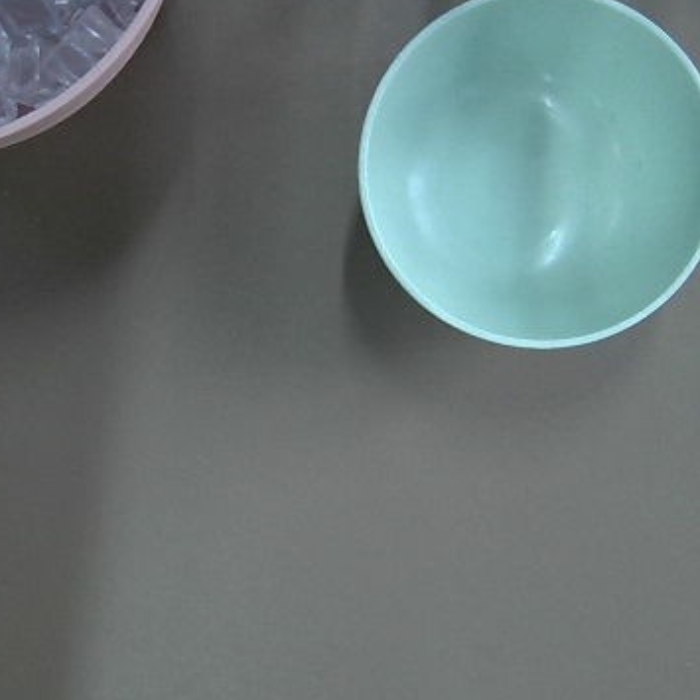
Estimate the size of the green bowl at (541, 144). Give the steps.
Real size ~ 13.6 cm
Edge pixels: (414, 295), (669, 40)
Size in the image = sqrt((669 - 414)**2 + (295 - 40)**2) = 361 px
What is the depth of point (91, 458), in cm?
39.7
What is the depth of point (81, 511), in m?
0.396
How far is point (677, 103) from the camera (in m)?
0.353
